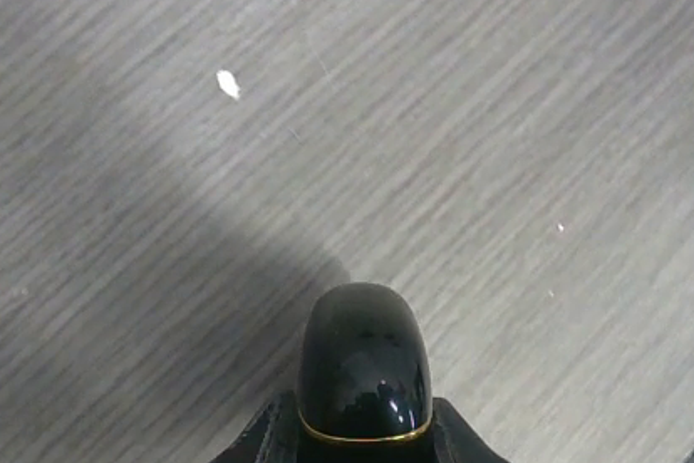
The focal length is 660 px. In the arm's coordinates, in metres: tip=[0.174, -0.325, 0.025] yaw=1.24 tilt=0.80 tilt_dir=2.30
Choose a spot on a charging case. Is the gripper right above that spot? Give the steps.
Charging case: at (364, 401)
Spot straight below the gripper: (340, 392)
Error right in the image ≈ -0.017 m (measured parallel to the ground, though from here the point appears right of the landing spot)
Error up in the image ≈ 0.014 m
Image right, in the arm's axes = (cos(yaw), sin(yaw)) = (cos(1.24), sin(1.24)) = (0.325, 0.946)
Image up, in the arm's axes = (-sin(yaw), cos(yaw)) = (-0.946, 0.325)
Move = error right × image right + error up × image up = -0.017 × (0.325, 0.946) + 0.014 × (-0.946, 0.325) = (-0.019, -0.012) m
Goal = tip + move = (0.174, -0.325) + (-0.019, -0.012) = (0.155, -0.337) m
Distance to move = √((-0.019)² + (-0.012)²) = 0.022 m
Lined up (within 0.02 m)? 0.022 ≥ 0.02, so no
